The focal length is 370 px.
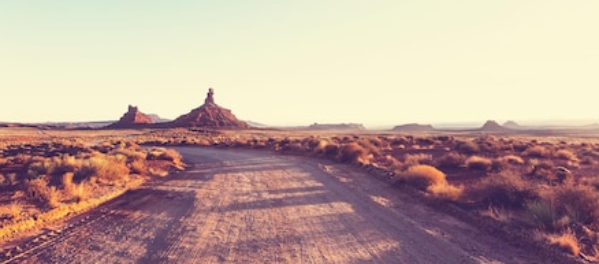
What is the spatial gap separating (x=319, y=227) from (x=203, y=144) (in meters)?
42.7

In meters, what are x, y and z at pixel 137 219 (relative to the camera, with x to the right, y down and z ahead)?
(-4.35, 2.35, 9.48)

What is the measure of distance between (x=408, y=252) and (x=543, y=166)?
14.5 m

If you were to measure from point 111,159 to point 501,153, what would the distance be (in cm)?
2606

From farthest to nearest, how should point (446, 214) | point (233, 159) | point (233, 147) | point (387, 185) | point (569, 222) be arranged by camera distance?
point (233, 147) → point (233, 159) → point (387, 185) → point (446, 214) → point (569, 222)

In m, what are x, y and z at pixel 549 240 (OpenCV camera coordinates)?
(4.93, 2.17, 8.26)

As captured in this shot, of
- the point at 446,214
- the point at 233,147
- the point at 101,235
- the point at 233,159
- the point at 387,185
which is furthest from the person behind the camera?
the point at 233,147

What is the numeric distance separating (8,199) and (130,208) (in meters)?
3.77

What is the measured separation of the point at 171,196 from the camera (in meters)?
12.7

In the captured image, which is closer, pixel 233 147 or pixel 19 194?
pixel 19 194

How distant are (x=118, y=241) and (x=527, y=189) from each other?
431 inches

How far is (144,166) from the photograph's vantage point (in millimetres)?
18329

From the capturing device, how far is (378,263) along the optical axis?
22.7 feet

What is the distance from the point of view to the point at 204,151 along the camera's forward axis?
36.6 meters

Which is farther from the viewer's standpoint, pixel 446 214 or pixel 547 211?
pixel 446 214

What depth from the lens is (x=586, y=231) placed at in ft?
29.6

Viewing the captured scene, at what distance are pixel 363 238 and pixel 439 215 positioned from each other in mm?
3628

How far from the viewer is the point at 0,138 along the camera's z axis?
2190 inches

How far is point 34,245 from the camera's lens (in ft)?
23.1

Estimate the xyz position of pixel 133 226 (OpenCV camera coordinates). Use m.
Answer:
(-4.16, 2.36, 8.83)

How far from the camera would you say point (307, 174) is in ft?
61.1

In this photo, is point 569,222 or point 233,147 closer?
point 569,222

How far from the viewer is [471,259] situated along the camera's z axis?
743 centimetres
